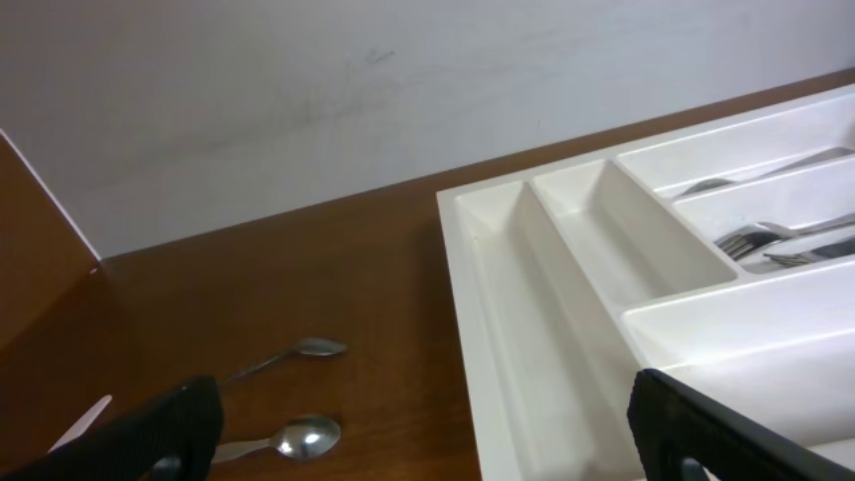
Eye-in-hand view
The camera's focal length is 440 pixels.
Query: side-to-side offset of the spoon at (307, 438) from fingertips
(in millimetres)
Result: Should be 79 mm left.
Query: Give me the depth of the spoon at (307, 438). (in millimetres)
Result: 284 mm, roughly.
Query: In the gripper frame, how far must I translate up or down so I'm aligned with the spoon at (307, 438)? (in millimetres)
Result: Roughly 169 mm down.
